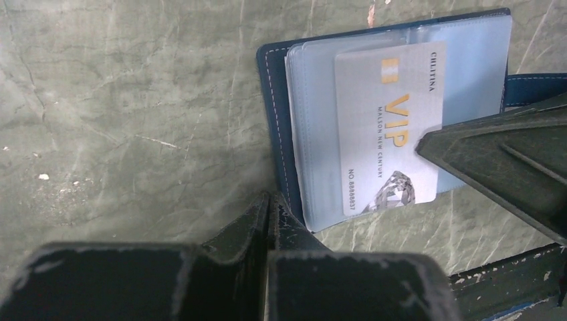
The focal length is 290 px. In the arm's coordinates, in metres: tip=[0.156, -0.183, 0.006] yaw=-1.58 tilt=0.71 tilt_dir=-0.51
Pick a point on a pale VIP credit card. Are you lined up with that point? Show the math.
Pale VIP credit card: at (388, 78)
Going straight down, the gripper lands at: (268, 193)
Offset right in the picture ≈ 0.056 m
Offset up in the picture ≈ 0.060 m
Picture right, in the arm's axes = (cos(yaw), sin(yaw)) = (cos(-1.58), sin(-1.58)) = (-0.009, -1.000)
Picture up, in the arm's axes = (-sin(yaw), cos(yaw)) = (1.000, -0.009)
Move = offset right * picture right + offset up * picture up = 0.056 * (-0.009, -1.000) + 0.060 * (1.000, -0.009) = (0.059, -0.057) m
New position = tip + move = (0.156, -0.183) + (0.059, -0.057) = (0.215, -0.240) m
Distance to move = sqrt(0.059^2 + (-0.057)^2) = 0.082 m
Lined up (within 0.02 m)? 0.082 >= 0.02, so no
